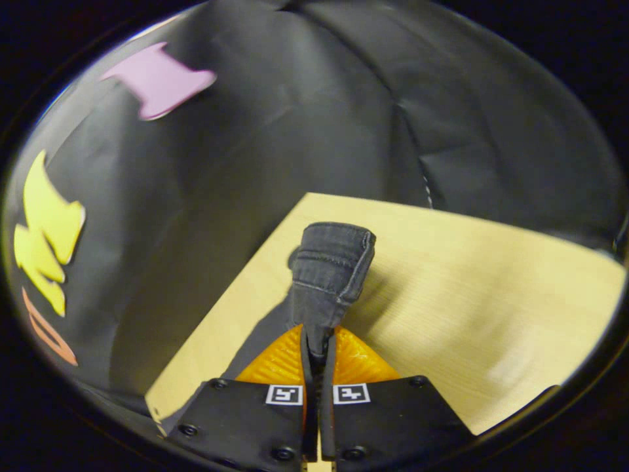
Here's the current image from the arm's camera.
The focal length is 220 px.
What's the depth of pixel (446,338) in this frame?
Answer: 13.1 cm.
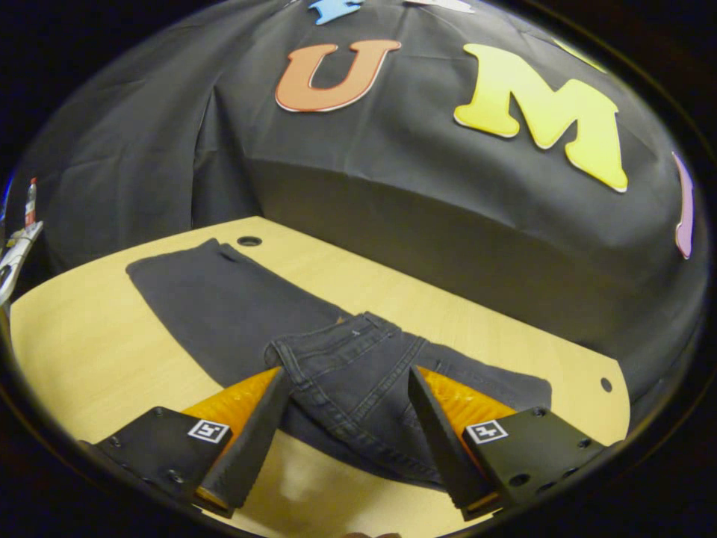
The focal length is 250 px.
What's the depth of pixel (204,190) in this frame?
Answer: 57.7 cm.
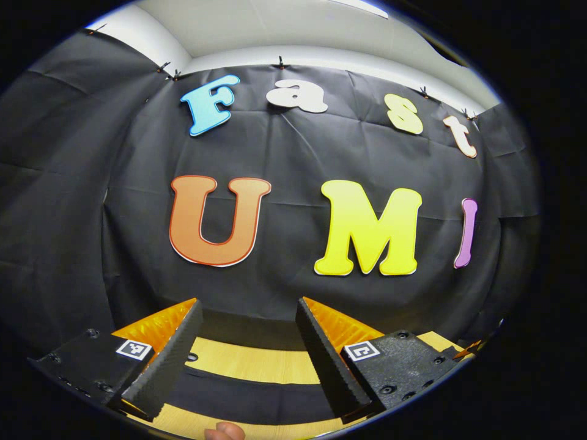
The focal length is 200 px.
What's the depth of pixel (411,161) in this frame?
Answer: 62.7 cm.
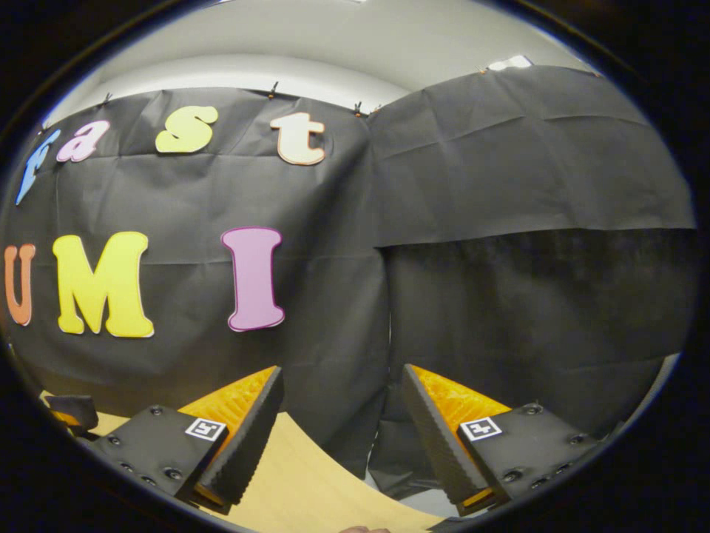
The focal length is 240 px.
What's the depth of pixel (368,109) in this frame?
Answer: 110.1 cm.
